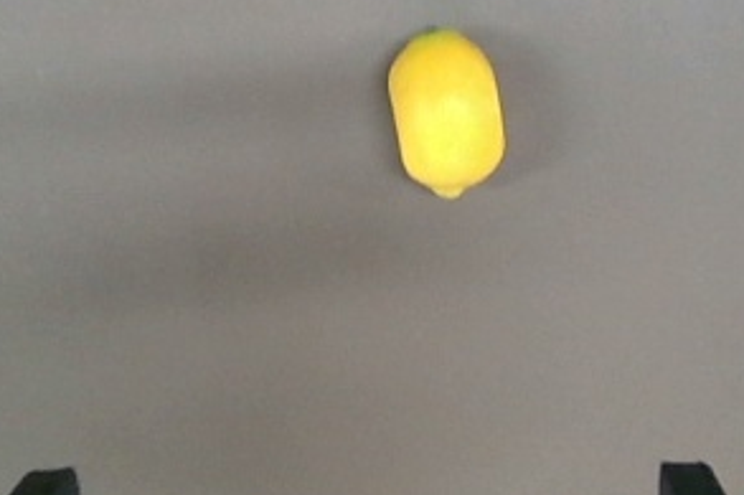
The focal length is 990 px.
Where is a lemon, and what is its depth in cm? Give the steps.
Location: (443, 82)
Edges: (432, 32), (462, 192)
Apparent size = √((462 − 432)² + (192 − 32)²) = 163 px
Actual size ≈ 8.4 cm
Distance = focal length × actual size ÷ apparent size = 990 × 8.4 ÷ 163 = 51.0 cm
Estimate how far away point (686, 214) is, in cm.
56.8
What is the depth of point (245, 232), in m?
0.582
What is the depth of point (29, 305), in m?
0.597
